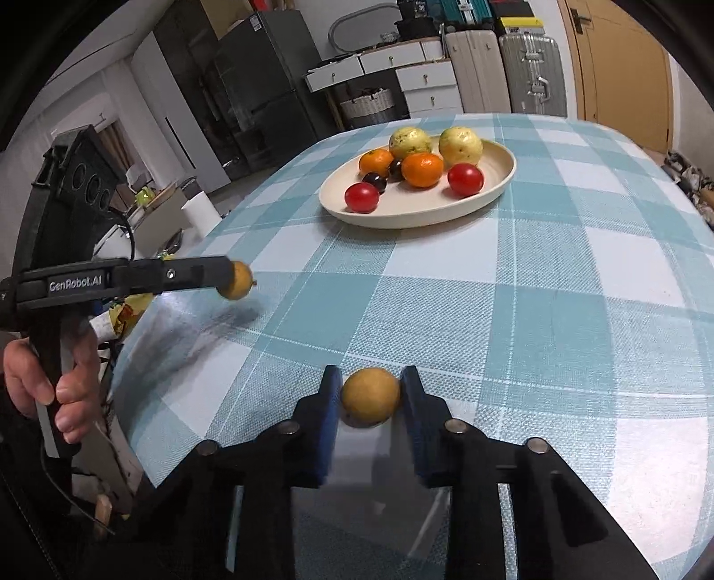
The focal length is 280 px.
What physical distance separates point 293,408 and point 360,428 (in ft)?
0.137

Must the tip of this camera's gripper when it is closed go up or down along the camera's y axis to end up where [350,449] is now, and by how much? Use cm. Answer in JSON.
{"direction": "down", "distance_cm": 2.9}

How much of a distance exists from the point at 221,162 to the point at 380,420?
10.610 feet

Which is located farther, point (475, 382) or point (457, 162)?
point (457, 162)

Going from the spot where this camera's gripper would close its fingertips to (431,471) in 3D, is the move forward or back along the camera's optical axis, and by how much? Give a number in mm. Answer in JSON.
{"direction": "back", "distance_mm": 64}

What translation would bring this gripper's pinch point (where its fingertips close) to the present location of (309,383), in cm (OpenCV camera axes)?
(-3.5, 0.7, 2.1)

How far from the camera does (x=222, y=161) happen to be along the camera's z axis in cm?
235.5

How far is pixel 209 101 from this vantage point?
1.743 metres

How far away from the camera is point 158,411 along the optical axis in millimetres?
164

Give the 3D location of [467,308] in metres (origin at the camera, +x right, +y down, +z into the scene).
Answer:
(0.058, 0.000, 0.154)

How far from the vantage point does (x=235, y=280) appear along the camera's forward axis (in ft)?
0.523

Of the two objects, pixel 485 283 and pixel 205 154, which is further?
pixel 205 154

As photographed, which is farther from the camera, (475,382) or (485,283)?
(485,283)

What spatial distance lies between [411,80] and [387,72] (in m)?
0.267

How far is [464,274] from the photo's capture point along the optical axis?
0.172 m

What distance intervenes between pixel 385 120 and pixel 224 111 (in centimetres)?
164.4

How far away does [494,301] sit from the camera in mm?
151

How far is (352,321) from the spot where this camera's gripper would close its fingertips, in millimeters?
56

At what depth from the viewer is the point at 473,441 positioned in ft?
0.229

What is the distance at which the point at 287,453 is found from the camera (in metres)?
0.070

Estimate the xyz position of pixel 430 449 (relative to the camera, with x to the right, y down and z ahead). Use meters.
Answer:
(0.018, 0.042, 0.072)

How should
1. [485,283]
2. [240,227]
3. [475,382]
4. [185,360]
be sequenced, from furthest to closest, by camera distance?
1. [240,227]
2. [185,360]
3. [485,283]
4. [475,382]

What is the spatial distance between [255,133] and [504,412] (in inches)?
109.90

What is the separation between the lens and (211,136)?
2097mm

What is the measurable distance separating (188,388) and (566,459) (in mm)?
244

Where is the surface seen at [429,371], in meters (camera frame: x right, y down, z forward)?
(0.031, 0.032, 0.136)

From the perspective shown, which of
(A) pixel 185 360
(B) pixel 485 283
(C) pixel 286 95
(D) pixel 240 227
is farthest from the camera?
(C) pixel 286 95
